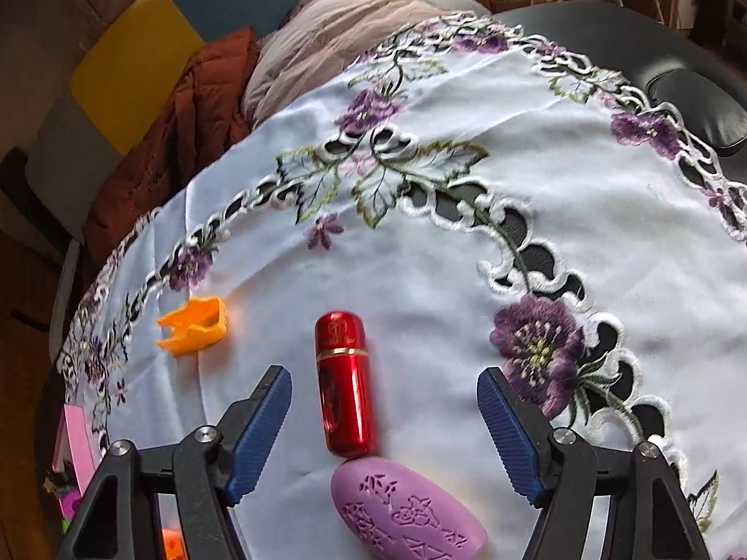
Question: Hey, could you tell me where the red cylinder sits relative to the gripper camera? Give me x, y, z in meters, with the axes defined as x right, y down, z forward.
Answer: (-0.014, 0.067, 0.130)

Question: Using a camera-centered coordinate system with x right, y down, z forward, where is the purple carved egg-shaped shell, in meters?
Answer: (0.008, 0.092, 0.102)

